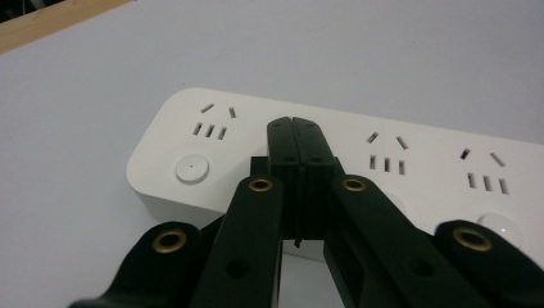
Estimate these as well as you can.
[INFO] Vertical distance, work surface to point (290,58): 0 millimetres
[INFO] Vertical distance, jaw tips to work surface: 43 millimetres
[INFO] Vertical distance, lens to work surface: 136 millimetres
